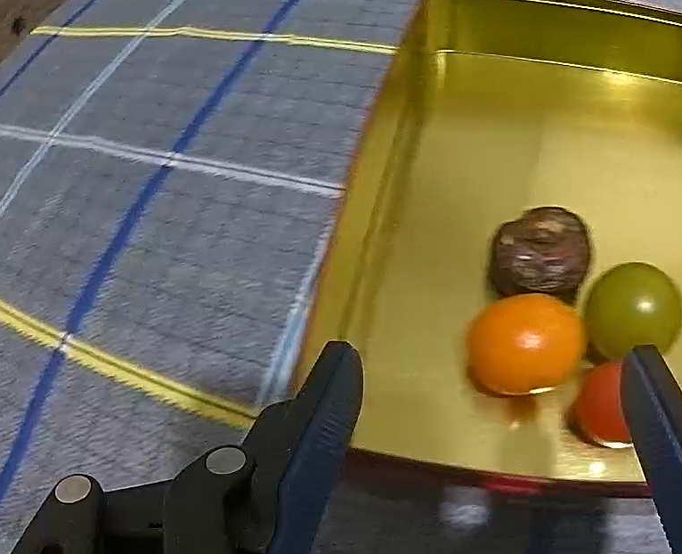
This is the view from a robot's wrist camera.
Prompt: Determine the distance from the surface at <467, 85> to the surface at <64, 155>.
Response: ~23.8 centimeters

Prompt: Taking 50 centimeters as the threshold, is the surface at <64, 155> beyond it from the camera? Answer yes or no.
Response: No

Prompt: Distance of the surface at <657, 366> from the lens?
Response: Maybe 9.4 centimeters.

Prompt: Order the surface at <72, 272> and the surface at <677, 496> by distance to the camera: which is closest?
Response: The surface at <677, 496> is closest.

Prompt: I want to know how far the surface at <467, 85> is from the camera.
Response: It's 27.0 centimeters away.

